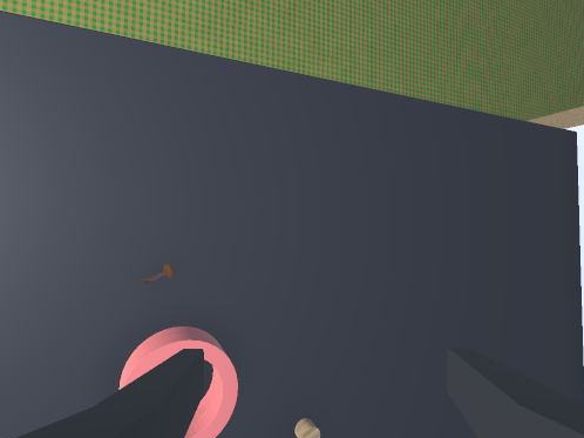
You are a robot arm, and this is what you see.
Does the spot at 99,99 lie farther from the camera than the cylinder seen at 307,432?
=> No.
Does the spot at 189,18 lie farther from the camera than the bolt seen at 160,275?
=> Yes.
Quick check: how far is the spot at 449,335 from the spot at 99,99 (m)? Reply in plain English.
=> The spot at 99,99 lies at a distance from the spot at 449,335 of about 0.551 metres.
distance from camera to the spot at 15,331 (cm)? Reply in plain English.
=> The spot at 15,331 sits 32.1 centimetres from the camera.
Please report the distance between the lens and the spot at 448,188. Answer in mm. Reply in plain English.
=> From the viewpoint of this photo, the spot at 448,188 is 534 millimetres away.
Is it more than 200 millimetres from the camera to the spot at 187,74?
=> Yes.
